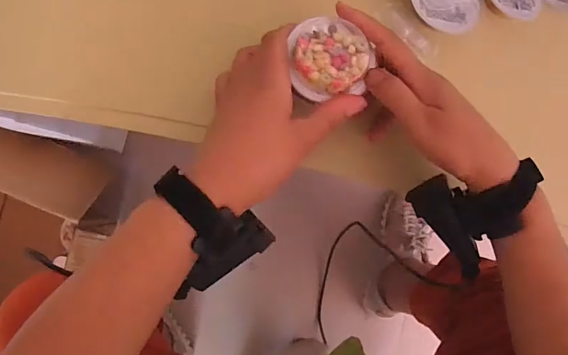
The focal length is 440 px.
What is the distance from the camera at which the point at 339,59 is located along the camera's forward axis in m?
0.300

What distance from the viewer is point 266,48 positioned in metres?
0.313

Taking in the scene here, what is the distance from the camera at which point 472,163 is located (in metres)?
0.282

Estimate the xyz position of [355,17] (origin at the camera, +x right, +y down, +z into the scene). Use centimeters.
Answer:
(5.3, -12.0, 30.6)

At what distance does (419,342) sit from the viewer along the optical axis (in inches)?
29.83

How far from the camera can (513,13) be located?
0.367 meters

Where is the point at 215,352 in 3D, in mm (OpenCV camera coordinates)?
(-125, 318, 741)

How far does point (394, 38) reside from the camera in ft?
0.994

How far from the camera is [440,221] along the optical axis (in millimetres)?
328

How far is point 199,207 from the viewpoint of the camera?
27.3 centimetres

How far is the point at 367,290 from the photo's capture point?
75.0cm

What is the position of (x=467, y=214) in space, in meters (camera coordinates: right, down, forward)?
(0.139, 0.025, 0.310)
